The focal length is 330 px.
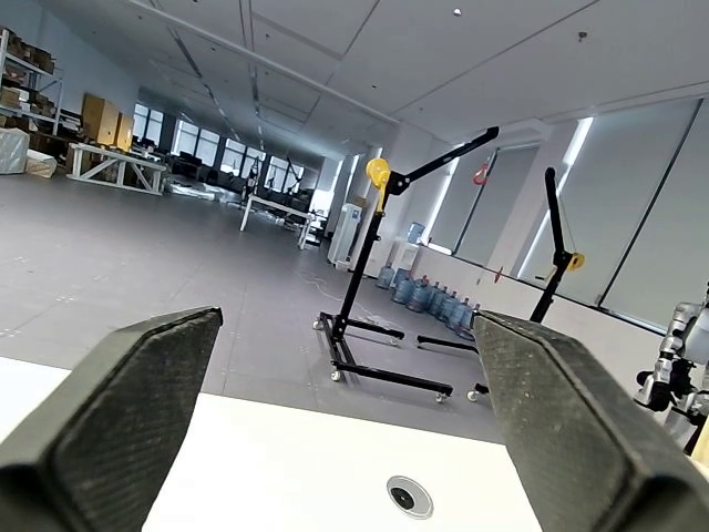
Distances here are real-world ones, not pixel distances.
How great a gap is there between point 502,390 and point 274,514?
0.32 meters

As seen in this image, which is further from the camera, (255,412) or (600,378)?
(255,412)

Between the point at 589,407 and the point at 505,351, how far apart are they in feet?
0.09

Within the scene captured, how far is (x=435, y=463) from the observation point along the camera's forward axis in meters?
0.47

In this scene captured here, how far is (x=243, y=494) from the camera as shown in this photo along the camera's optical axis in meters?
0.33

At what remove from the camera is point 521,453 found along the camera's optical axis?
0.241ft

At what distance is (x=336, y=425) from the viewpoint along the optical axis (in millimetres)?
475

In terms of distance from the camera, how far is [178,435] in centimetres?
7.6

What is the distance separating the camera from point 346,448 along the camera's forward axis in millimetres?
438

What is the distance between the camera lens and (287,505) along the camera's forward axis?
332 millimetres

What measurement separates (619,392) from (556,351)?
0.01 metres

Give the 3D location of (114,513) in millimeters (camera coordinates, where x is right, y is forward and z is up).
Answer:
(-39, 55, -37)

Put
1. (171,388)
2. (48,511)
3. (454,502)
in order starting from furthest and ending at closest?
(454,502) → (171,388) → (48,511)

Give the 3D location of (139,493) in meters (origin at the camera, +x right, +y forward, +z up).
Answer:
(-0.039, 0.061, -0.037)

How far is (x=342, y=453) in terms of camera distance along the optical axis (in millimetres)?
427

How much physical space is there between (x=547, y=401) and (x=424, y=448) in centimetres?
48.3

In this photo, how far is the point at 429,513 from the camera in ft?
1.25

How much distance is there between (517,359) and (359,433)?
1.449ft

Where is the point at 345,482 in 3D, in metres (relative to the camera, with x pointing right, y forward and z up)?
(-0.011, 0.384, -0.219)

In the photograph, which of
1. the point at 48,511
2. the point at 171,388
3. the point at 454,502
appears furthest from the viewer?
the point at 454,502

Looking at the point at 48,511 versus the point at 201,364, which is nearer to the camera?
the point at 48,511

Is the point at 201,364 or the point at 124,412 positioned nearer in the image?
the point at 124,412

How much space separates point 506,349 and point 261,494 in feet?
1.11
